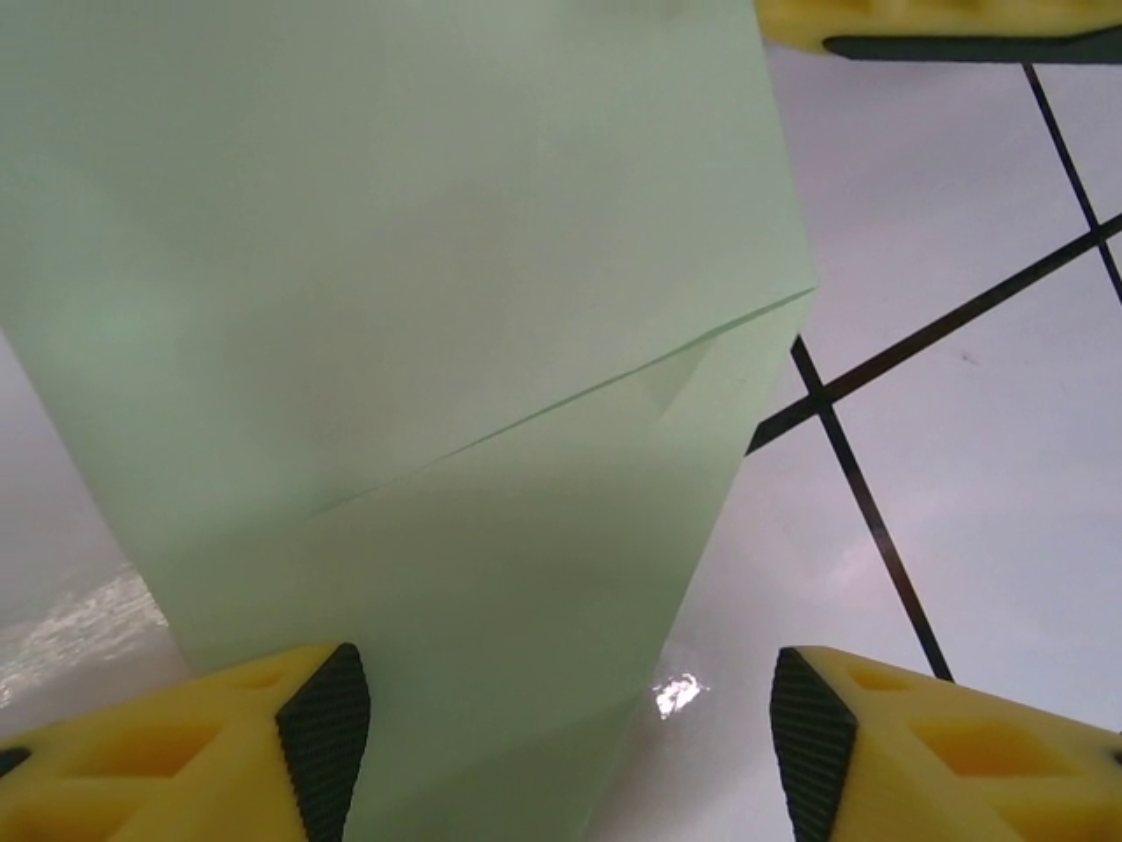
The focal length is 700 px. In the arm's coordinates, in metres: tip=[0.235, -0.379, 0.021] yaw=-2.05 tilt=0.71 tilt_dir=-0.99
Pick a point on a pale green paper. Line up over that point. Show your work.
Pale green paper: pixel (398, 299)
Spot straight below the gripper: (532, 660)
Error right in the picture ≈ -0.023 m
Error up in the picture ≈ 0.055 m
Picture right, in the arm's axes = (cos(yaw), sin(yaw)) = (cos(-2.05), sin(-2.05)) = (-0.461, -0.887)
Picture up, in the arm's axes = (-sin(yaw), cos(yaw)) = (0.887, -0.461)
Move = error right × picture right + error up × picture up = -0.023 × (-0.461, -0.887) + 0.055 × (0.887, -0.461) = (0.059, -0.005) m
Goal = tip + move = (0.235, -0.379) + (0.059, -0.005) = (0.294, -0.384) m
Length of the move = √(0.059² + (-0.005)²) = 0.059 m
Lined up already (within 0.02 m)? 0.059 ≥ 0.02, so no
